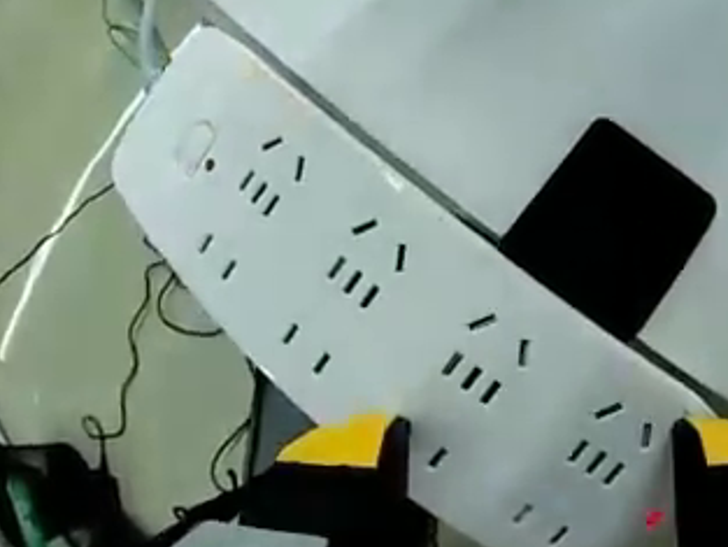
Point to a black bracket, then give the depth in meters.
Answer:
(610,217), 0.131 meters

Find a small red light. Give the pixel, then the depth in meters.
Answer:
[650,517], 0.110 meters

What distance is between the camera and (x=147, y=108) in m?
0.170

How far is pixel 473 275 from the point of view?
0.423ft

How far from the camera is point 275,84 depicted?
0.153m

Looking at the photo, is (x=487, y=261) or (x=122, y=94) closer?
(x=487, y=261)

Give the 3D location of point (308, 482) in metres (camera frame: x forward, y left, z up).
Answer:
(0.086, 0.013, -0.039)

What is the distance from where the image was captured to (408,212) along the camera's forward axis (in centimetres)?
13.6

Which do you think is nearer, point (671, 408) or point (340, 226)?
point (671, 408)

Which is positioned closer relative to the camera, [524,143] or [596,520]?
[596,520]

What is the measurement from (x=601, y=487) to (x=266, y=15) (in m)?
0.201

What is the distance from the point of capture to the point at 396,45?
157mm

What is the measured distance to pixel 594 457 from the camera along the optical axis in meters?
0.116

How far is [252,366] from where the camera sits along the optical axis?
99.3 centimetres

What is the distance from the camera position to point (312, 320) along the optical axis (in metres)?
0.143

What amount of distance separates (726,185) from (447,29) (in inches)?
4.36

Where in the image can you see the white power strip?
(370, 278)

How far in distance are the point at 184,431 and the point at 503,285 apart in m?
1.080

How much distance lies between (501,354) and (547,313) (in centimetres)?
1.7

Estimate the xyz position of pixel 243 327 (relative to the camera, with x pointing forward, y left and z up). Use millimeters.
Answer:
(151, 39, -17)
